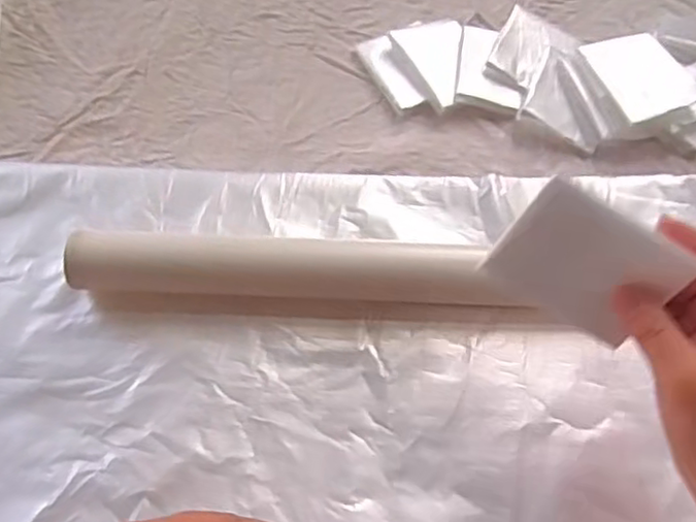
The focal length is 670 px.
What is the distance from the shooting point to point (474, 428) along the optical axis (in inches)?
16.08

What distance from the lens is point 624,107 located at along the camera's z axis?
49.5 centimetres

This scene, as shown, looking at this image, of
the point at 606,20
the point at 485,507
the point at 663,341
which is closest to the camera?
the point at 663,341

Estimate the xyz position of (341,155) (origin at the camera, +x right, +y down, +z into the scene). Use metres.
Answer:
(-0.005, -0.081, 0.512)

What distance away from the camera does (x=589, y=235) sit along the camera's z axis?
0.318 meters

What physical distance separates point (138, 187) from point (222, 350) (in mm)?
143

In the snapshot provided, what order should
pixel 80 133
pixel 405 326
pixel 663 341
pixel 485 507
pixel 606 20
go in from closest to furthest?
pixel 663 341, pixel 485 507, pixel 405 326, pixel 80 133, pixel 606 20

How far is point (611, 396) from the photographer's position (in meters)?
0.410

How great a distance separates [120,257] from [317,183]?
0.147 meters

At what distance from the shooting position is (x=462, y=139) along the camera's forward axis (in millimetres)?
515

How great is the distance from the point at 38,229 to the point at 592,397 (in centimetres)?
39.0

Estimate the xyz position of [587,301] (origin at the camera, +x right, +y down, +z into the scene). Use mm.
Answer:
(117, 20, 328)

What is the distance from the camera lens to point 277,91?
542 millimetres

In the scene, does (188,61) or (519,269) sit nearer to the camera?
(519,269)

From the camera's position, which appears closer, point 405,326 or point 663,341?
point 663,341

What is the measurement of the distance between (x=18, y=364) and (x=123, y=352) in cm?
6.7

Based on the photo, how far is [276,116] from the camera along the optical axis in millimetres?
531

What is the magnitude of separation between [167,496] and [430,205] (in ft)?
0.846

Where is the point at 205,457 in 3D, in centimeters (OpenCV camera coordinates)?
(-8.5, 11.7, 40.0)

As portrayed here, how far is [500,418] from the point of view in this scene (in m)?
0.410

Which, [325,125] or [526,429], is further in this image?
[325,125]

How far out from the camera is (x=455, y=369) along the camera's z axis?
1.388 ft

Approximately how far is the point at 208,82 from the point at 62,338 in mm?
236
